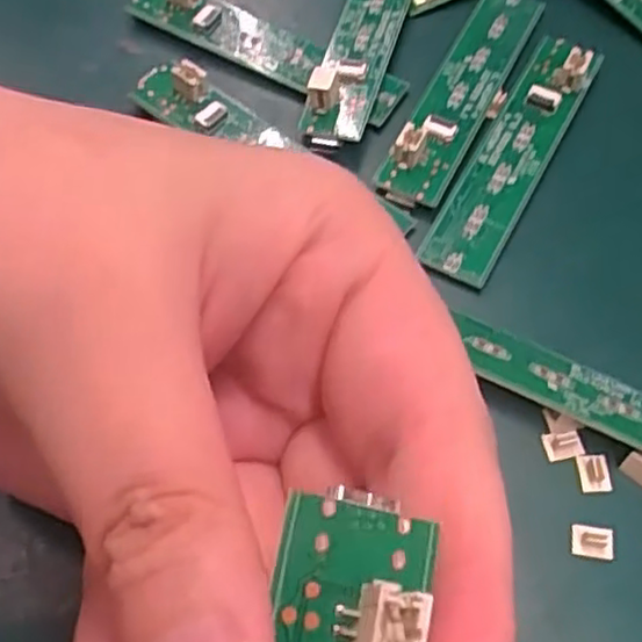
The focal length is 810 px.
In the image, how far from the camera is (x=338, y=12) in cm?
22.9

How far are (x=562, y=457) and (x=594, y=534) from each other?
0.056ft

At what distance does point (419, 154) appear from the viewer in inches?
7.90

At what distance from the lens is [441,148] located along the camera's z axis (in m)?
0.205

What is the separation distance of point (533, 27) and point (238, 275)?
159 mm

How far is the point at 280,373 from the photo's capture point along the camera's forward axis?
0.364 ft

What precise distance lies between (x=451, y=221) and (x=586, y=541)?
0.260 feet

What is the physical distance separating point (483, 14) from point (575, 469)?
13.4 cm

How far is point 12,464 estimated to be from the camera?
132 mm

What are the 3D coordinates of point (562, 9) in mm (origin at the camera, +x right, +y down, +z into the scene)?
(68, -88, 233)

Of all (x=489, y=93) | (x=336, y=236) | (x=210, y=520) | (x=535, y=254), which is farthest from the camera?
(x=489, y=93)

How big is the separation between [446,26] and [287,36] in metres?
0.046

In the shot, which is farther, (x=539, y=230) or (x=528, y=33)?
(x=528, y=33)

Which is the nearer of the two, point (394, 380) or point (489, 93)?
point (394, 380)

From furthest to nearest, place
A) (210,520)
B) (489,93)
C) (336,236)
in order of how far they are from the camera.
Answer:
(489,93) > (336,236) > (210,520)

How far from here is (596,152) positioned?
0.692ft

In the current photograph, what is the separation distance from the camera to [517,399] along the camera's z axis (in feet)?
0.562

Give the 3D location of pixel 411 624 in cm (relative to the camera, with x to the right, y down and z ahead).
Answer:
(0.9, 3.0, 7.9)

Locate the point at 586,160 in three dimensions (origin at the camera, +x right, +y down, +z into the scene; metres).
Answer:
(0.068, -0.041, 0.209)

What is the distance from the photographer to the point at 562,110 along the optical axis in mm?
213

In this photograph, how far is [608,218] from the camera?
201 millimetres

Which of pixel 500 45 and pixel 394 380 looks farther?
pixel 500 45

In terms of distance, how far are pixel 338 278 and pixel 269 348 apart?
0.56 inches
